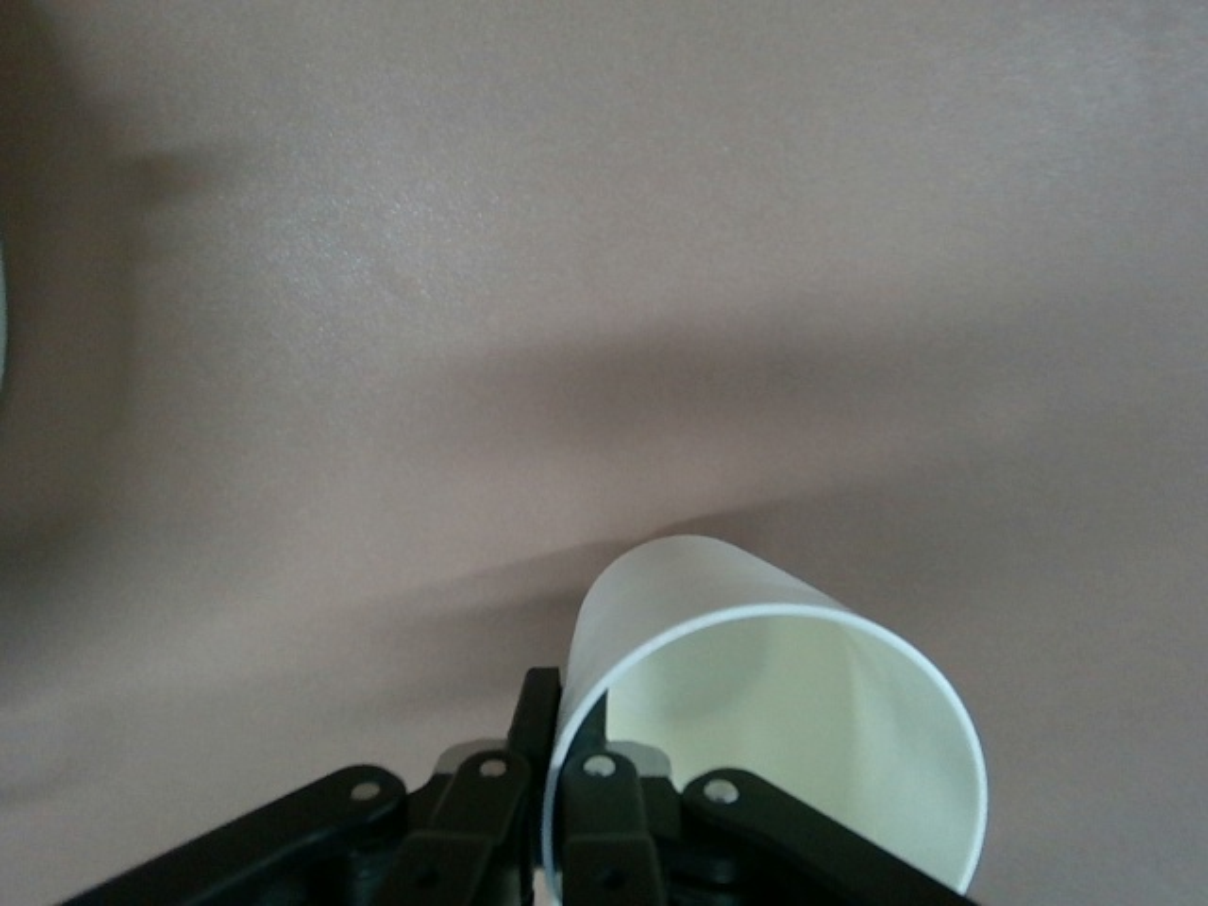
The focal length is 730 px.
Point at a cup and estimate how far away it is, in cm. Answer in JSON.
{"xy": [727, 665], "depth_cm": 20.0}
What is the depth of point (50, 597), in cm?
20.8
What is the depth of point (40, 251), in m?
0.190
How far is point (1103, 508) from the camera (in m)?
0.222
